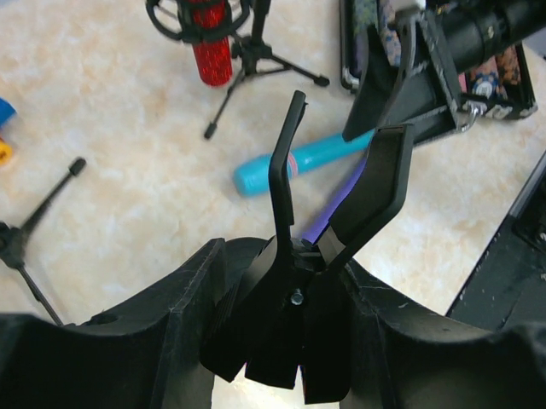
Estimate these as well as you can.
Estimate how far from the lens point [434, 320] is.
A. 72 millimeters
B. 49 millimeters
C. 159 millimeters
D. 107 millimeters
A
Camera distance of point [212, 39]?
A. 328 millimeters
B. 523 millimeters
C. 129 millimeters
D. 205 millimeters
A
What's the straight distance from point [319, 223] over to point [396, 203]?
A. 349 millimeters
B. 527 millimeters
A
